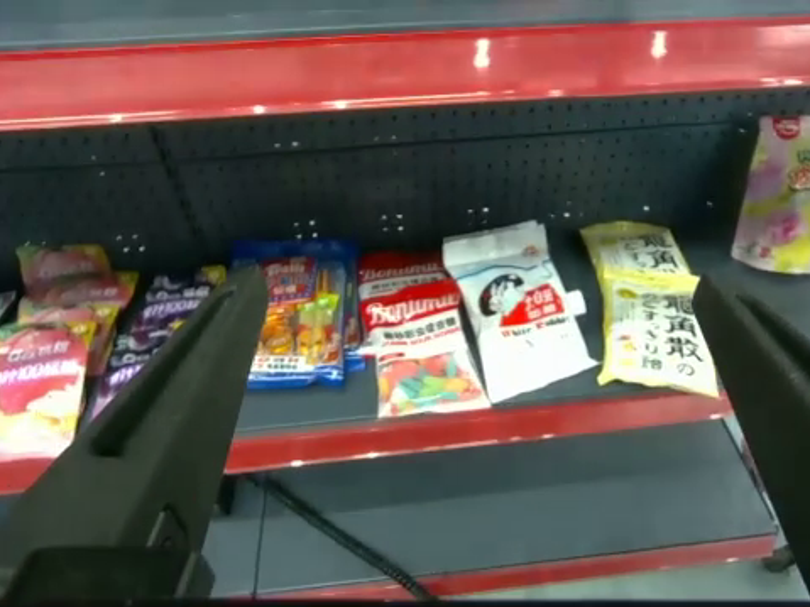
[INFO] width of the white packet at (535, 354): 4.9 inches
[INFO] the white packet at (535, 354) depth: 25.6 inches
